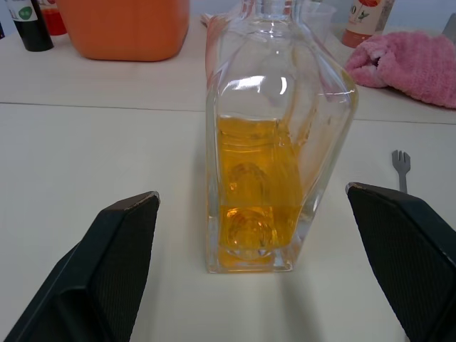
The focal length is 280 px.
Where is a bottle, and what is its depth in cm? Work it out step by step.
Location: (26, 13)
Edge pixels: (17, 29), (42, 18)
Span in the image = √((42 − 17)² + (29 − 18)²) = 27 px
True span ≈ 3.7 cm
Depth = focal length × true span / span in the image = 280 × 3.7 / 27 = 38.4 cm
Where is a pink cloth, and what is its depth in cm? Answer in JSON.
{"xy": [410, 62], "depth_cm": 34.4}
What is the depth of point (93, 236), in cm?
6.6
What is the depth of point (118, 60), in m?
0.401
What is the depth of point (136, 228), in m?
0.078
